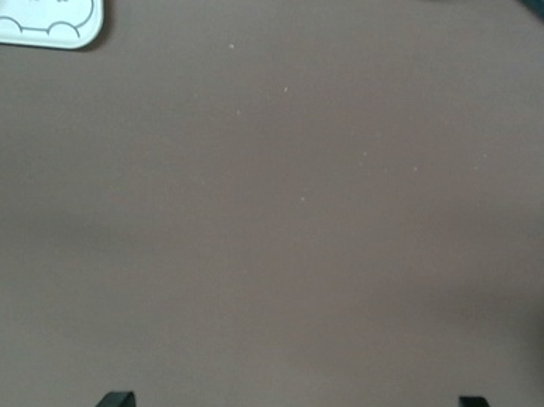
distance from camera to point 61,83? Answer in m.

0.57m

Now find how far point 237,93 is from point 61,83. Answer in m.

0.18m

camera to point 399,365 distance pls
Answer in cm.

60cm

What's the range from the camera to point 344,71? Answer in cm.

52cm

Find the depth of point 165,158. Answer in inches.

23in

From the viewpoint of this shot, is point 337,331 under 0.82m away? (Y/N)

Y

